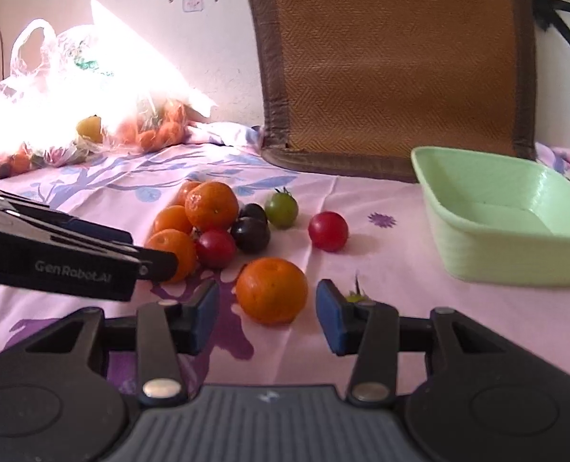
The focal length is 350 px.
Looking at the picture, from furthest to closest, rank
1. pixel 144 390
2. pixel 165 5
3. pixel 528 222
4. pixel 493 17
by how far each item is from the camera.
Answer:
1. pixel 165 5
2. pixel 493 17
3. pixel 528 222
4. pixel 144 390

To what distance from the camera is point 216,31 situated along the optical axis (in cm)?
45.2

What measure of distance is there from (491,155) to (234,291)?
0.292 m

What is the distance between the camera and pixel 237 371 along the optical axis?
0.175 metres

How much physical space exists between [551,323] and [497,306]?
0.147 ft

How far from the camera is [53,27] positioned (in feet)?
1.610

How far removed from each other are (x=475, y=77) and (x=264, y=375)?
1.402 ft

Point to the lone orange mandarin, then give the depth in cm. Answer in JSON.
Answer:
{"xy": [272, 290], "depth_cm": 19.3}

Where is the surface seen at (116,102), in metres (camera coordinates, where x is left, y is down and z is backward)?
(0.255, -0.192, -0.468)

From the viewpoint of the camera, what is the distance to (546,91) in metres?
0.373

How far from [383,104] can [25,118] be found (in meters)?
0.544

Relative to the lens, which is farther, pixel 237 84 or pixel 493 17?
pixel 237 84

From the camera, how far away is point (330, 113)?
1.532 feet

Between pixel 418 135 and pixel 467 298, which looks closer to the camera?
pixel 467 298

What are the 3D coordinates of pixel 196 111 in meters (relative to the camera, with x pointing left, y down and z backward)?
(0.142, -0.191, -0.532)

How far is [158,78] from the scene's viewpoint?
0.512 m

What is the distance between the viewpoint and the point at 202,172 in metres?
0.392

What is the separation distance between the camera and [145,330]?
7.8 centimetres
